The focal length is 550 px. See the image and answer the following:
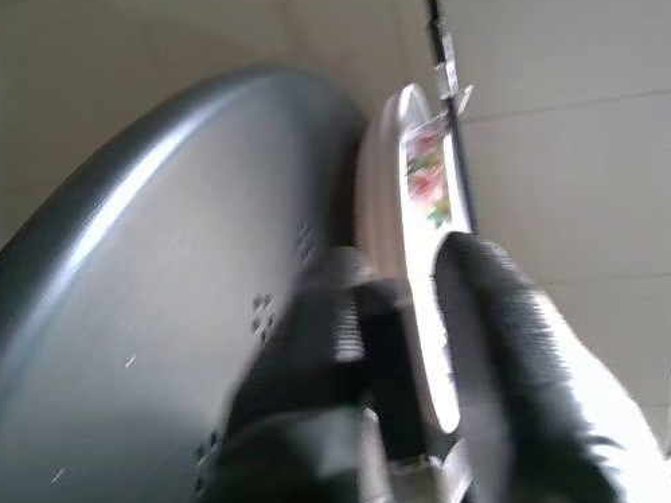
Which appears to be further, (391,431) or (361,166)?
(361,166)

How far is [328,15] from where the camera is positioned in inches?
18.18

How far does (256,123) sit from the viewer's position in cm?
21.1

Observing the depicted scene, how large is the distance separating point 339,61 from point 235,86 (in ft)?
1.005

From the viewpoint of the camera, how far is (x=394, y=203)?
0.916ft

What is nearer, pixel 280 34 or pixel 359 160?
pixel 359 160

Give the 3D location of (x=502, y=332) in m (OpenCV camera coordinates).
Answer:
(0.020, 0.010, 0.067)

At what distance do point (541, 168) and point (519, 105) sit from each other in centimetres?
6.8

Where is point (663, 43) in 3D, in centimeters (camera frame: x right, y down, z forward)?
(26.7, -16.9, 42.6)

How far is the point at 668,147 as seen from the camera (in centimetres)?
47.4

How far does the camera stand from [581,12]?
424 mm

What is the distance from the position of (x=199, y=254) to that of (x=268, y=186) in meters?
0.058

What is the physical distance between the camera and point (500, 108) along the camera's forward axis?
480mm

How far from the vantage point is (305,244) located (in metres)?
0.246

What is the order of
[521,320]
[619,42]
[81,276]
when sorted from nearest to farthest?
[521,320], [81,276], [619,42]

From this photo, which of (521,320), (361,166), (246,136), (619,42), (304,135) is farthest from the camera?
(619,42)

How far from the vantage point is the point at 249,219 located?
0.662 feet

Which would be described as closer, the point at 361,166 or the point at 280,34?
the point at 361,166

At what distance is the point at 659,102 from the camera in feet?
1.487

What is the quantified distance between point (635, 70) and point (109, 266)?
0.462 metres

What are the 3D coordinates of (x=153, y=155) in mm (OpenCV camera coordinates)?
(-52, -28, 155)

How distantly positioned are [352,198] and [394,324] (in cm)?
23.7

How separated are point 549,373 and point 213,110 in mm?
152
